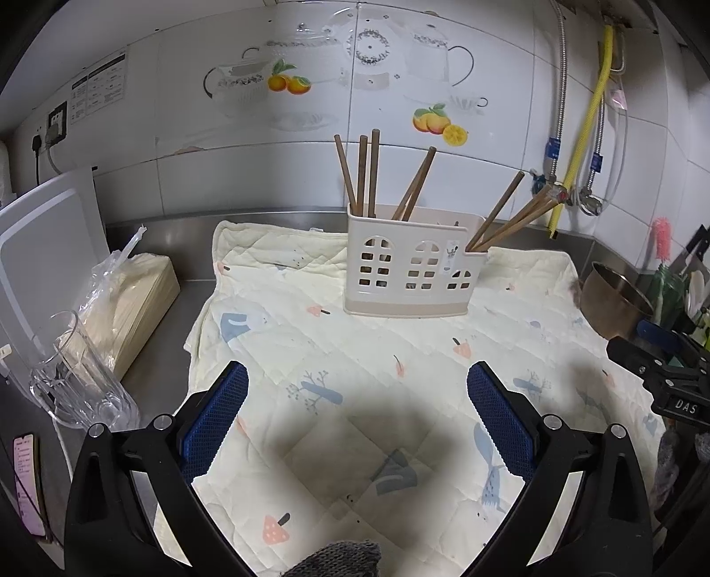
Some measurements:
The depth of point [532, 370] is 30 cm.
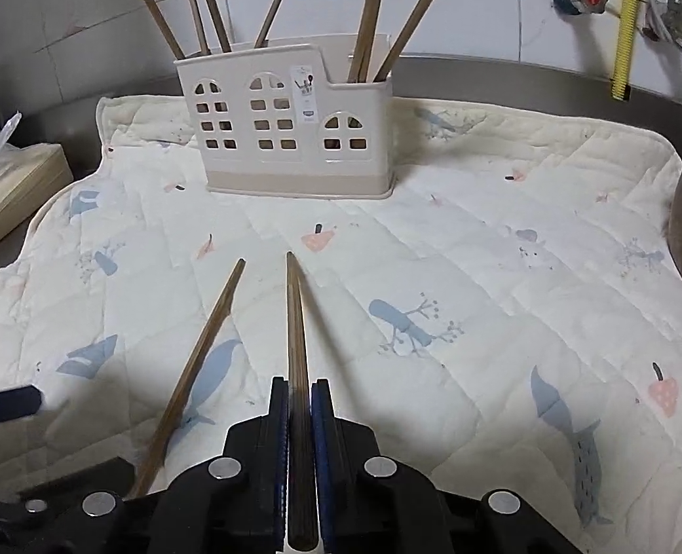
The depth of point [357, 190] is 36 cm.
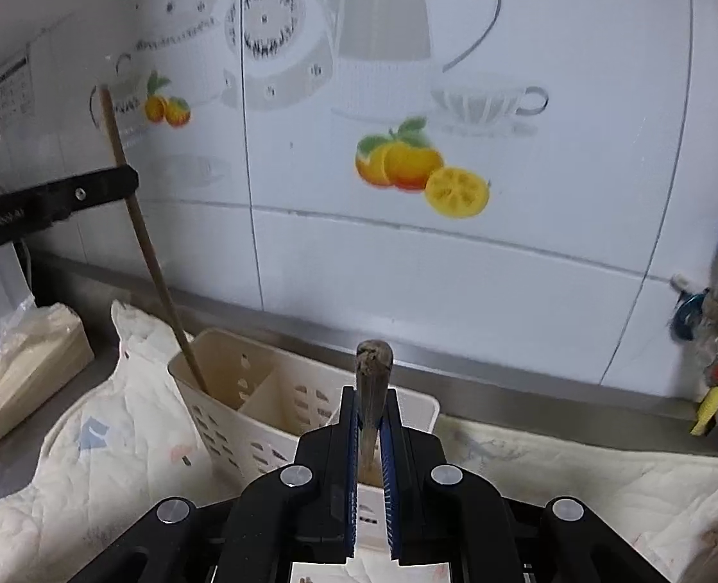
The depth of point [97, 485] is 31 cm.
